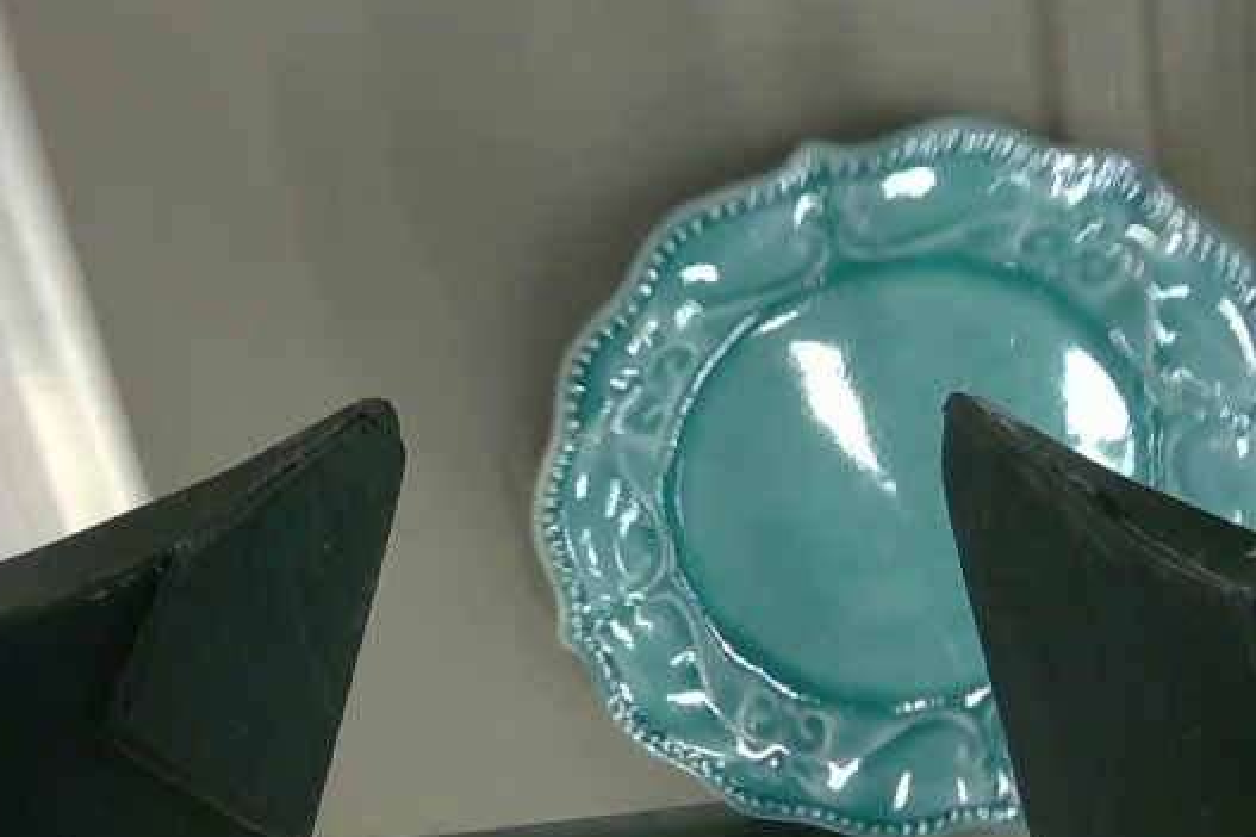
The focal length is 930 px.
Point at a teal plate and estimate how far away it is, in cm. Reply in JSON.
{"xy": [747, 528], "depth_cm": 26.1}
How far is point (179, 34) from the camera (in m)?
0.24
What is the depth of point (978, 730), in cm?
26.9
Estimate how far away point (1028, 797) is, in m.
0.12
